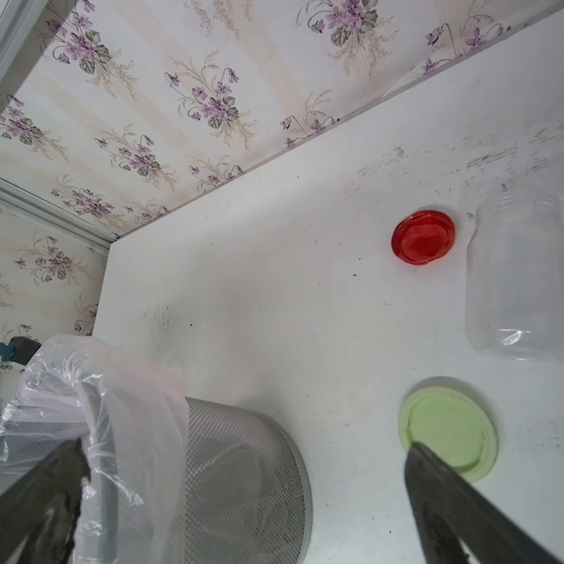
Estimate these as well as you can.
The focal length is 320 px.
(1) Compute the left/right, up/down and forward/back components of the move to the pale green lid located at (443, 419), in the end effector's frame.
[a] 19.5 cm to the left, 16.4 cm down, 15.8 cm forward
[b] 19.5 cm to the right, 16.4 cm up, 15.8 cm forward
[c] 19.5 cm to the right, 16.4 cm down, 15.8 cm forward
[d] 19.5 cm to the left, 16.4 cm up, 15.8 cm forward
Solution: [c]
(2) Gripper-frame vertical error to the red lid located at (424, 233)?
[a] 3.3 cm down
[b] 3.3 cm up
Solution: [a]
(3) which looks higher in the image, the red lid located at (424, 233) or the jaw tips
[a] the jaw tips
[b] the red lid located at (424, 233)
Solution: [b]
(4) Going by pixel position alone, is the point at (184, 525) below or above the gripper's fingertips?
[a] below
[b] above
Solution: [a]
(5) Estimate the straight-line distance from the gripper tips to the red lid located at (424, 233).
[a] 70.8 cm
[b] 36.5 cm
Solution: [b]
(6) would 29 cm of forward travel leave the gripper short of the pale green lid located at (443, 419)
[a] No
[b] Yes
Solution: [a]
